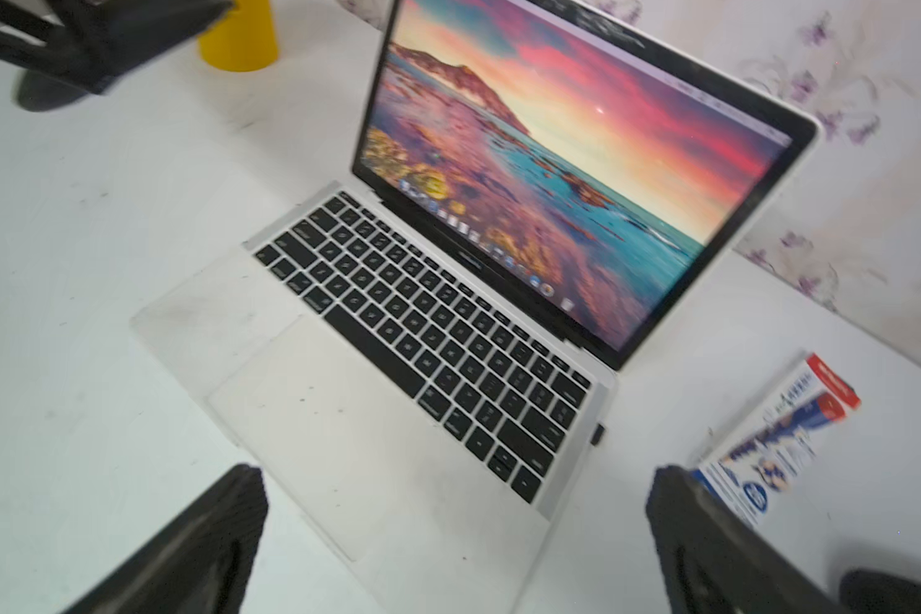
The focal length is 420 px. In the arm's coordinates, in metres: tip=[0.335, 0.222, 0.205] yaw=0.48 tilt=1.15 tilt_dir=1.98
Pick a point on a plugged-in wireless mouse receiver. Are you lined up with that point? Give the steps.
Plugged-in wireless mouse receiver: at (598, 432)
Where the gripper would land if lowered straight down: (396, 562)
Error right in the image ≈ 0.142 m
Error up in the image ≈ 0.077 m
Image right, in the arm's axes = (cos(yaw), sin(yaw)) = (cos(0.48), sin(0.48)) = (0.887, 0.462)
Image up, in the arm's axes = (-sin(yaw), cos(yaw)) = (-0.462, 0.887)
Move = error right * image right + error up * image up = 0.142 * (0.887, 0.462) + 0.077 * (-0.462, 0.887) = (0.090, 0.134) m
Goal = tip + move = (0.335, 0.222) + (0.090, 0.134) = (0.425, 0.356) m
Distance to move = sqrt(0.090^2 + 0.134^2) = 0.161 m
Lined up (within 0.02 m)? 0.161 >= 0.02, so no
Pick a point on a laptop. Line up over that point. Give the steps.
Laptop: at (302, 383)
Where the gripper would land if lowered straight down: (396, 562)
Error right in the image ≈ -0.075 m
Error up in the image ≈ 0.094 m
Image right, in the arm's axes = (cos(yaw), sin(yaw)) = (cos(0.48), sin(0.48)) = (0.887, 0.462)
Image up, in the arm's axes = (-sin(yaw), cos(yaw)) = (-0.462, 0.887)
Move = error right * image right + error up * image up = -0.075 * (0.887, 0.462) + 0.094 * (-0.462, 0.887) = (-0.110, 0.049) m
Goal = tip + move = (0.335, 0.222) + (-0.110, 0.049) = (0.225, 0.271) m
Distance to move = sqrt((-0.110)^2 + 0.049^2) = 0.120 m
Lined up before the move (within 0.02 m)? 0.120 >= 0.02, so no
